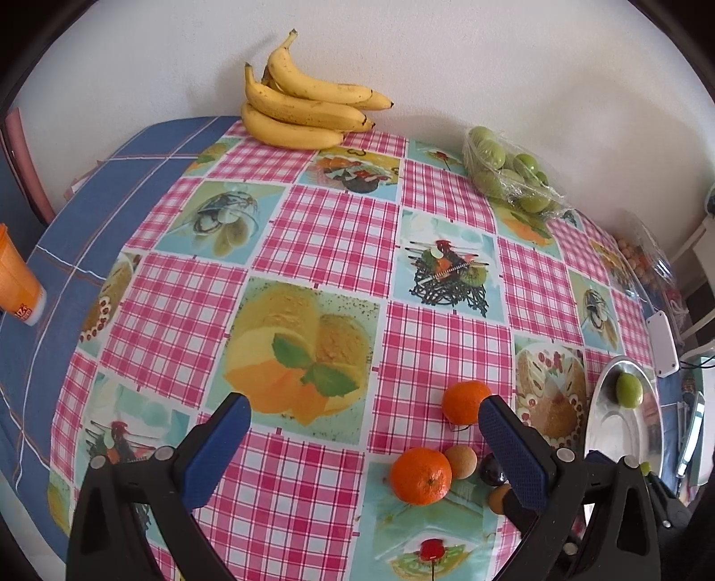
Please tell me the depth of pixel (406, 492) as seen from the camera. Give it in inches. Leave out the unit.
5.4
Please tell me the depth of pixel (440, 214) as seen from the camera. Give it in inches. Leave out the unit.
11.4
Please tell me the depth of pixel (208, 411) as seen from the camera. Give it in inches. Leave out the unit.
6.5
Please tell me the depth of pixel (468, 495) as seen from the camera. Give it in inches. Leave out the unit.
6.4
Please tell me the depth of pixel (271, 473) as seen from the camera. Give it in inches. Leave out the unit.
6.0
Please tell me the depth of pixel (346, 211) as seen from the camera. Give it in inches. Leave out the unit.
10.6
